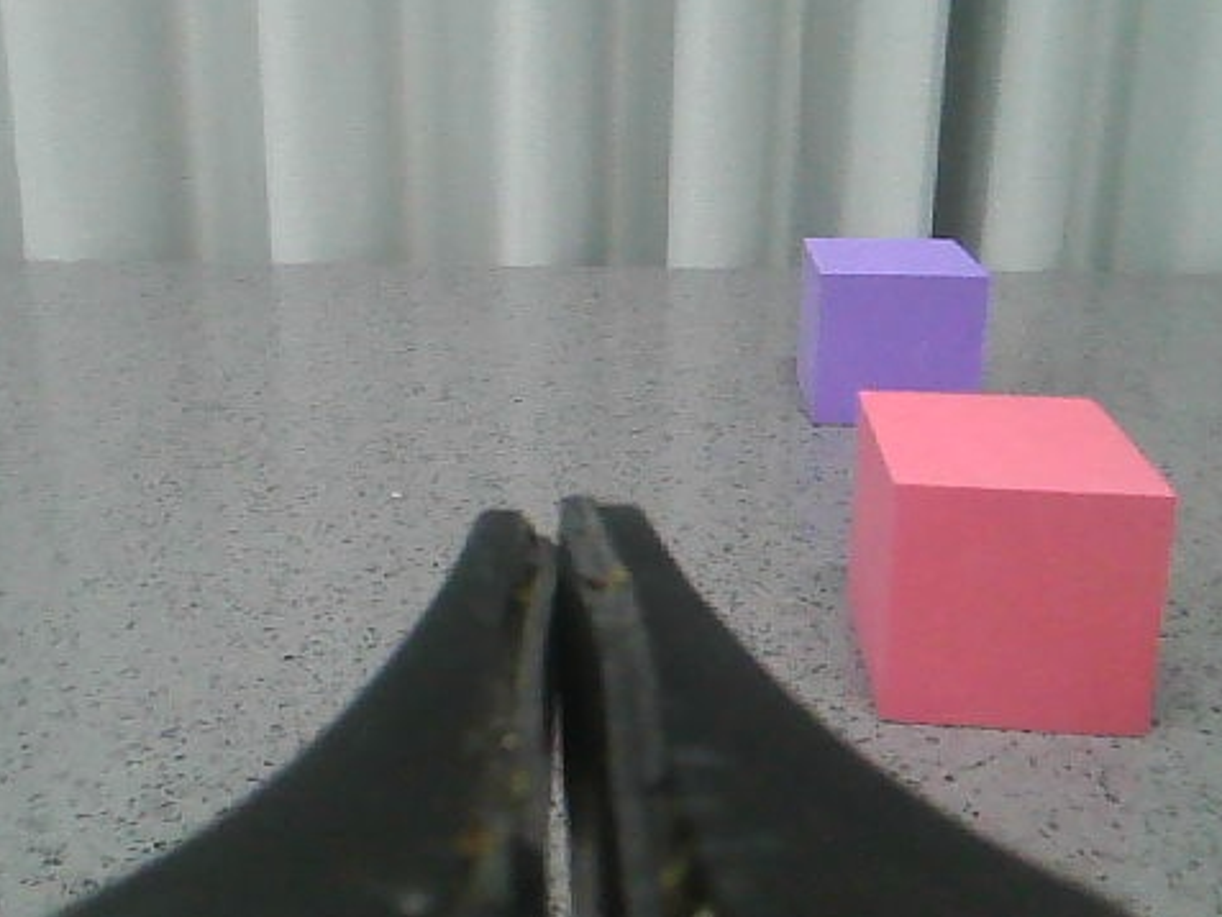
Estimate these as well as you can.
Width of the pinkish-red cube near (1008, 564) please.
0.074 meters
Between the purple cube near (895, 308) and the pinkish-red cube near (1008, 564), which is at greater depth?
the purple cube
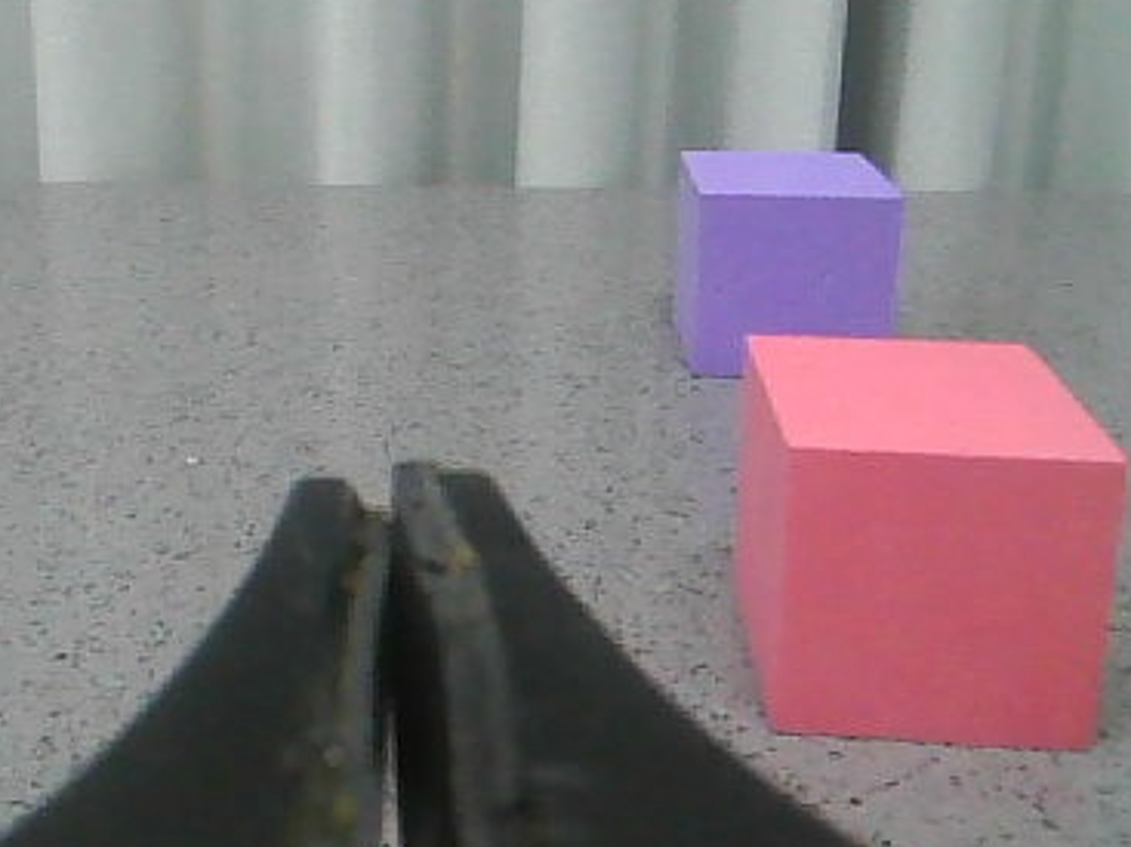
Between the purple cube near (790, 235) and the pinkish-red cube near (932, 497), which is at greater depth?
the purple cube
